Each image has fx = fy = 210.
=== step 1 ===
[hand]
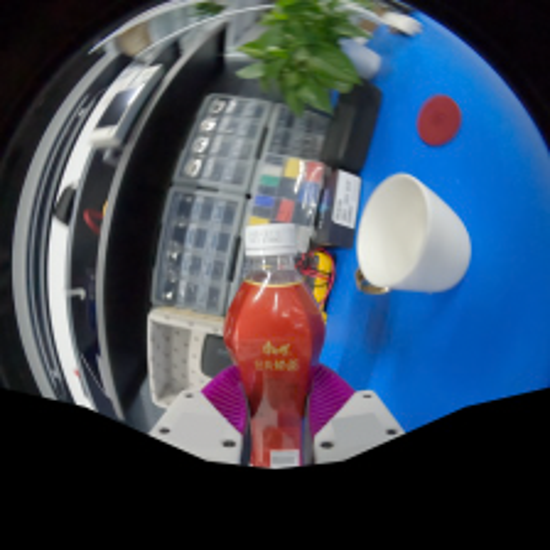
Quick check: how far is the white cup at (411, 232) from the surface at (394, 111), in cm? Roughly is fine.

26

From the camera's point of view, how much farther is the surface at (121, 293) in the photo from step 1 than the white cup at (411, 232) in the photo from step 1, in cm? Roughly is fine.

21

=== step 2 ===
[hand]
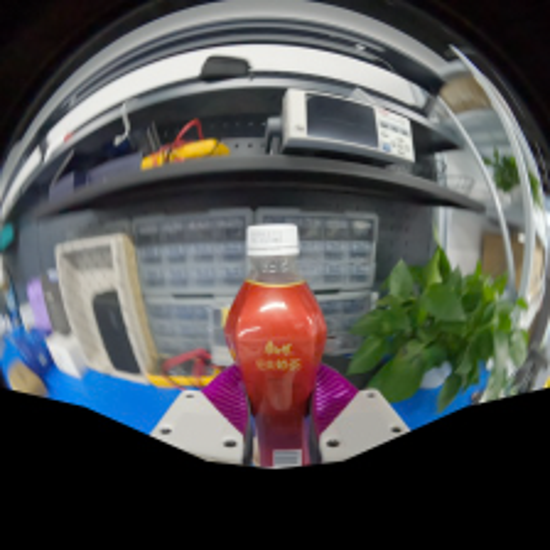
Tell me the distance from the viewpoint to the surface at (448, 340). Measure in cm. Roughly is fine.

28

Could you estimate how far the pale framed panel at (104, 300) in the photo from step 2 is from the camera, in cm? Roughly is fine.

35

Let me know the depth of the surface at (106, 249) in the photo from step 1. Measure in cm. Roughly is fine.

29

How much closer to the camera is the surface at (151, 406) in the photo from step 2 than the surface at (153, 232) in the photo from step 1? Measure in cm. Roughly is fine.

18

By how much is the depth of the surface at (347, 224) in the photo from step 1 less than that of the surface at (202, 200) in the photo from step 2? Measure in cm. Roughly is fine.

20

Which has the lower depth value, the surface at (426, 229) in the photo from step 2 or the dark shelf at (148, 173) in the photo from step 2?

dark shelf at (148, 173) in the photo from step 2

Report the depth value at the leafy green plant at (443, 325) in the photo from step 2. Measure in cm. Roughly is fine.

29

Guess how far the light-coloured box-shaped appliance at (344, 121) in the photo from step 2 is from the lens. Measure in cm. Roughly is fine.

23

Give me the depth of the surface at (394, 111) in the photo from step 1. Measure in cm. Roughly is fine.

24

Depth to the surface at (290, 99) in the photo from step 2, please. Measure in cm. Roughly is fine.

21

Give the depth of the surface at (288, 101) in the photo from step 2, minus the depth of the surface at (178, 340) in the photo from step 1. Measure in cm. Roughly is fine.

-24

